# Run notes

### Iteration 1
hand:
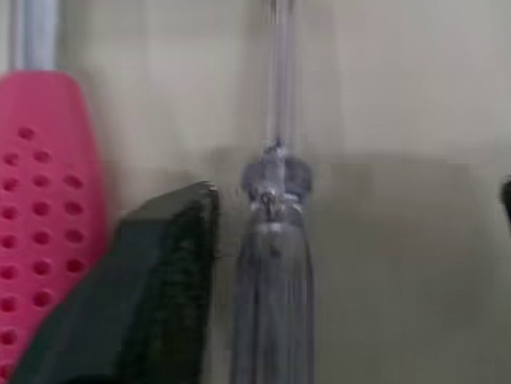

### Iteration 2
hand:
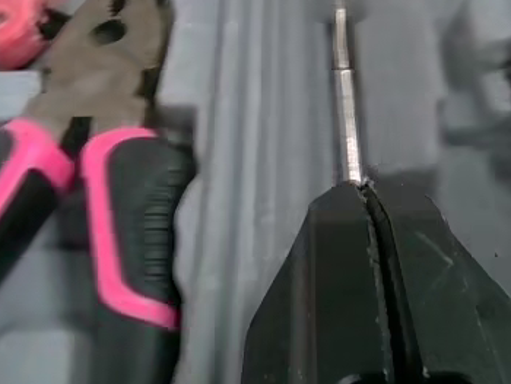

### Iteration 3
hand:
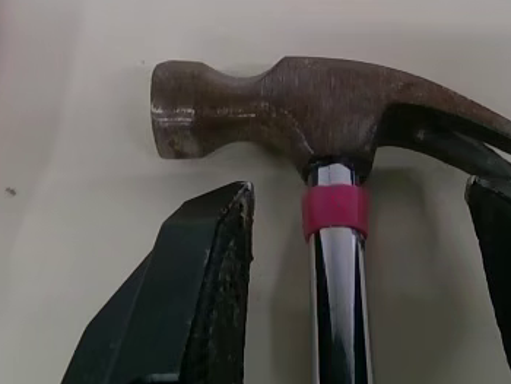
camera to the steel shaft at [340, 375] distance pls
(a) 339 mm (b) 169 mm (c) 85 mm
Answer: (c)
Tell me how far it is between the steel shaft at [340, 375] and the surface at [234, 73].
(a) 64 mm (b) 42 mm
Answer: (a)
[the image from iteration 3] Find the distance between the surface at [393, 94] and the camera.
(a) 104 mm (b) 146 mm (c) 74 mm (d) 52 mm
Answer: (a)
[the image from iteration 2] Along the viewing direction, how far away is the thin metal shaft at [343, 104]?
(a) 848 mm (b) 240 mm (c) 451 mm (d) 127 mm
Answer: (d)
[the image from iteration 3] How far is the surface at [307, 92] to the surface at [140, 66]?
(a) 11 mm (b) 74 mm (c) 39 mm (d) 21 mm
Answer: (c)
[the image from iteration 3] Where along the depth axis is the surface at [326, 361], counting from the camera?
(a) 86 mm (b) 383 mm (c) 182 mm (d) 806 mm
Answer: (a)
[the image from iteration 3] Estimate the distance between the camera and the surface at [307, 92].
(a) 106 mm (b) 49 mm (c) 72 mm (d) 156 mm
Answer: (a)
